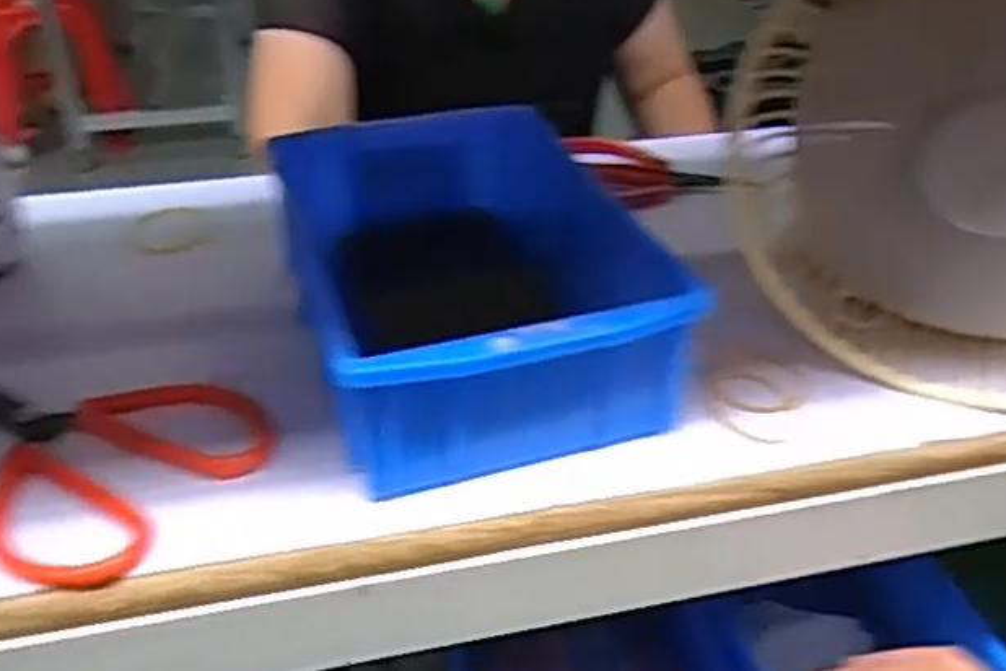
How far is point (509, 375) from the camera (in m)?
0.391
